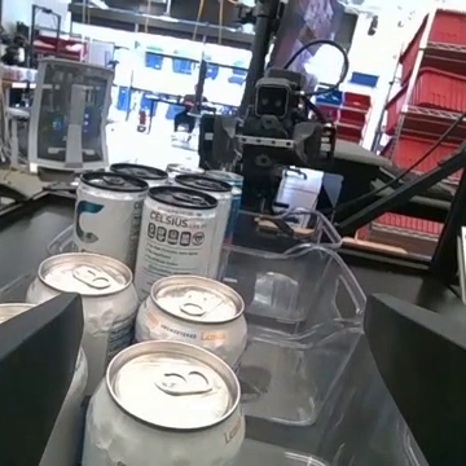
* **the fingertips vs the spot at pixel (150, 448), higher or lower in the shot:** higher
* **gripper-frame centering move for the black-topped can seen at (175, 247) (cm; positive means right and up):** [-2.5, -5.3]
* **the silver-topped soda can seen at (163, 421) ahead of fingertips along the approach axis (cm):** 2.2
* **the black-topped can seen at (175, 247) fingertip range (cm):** 18.9
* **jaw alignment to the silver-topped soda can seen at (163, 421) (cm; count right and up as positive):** [-2.2, -5.8]
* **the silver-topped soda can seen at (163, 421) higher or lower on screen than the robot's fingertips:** lower
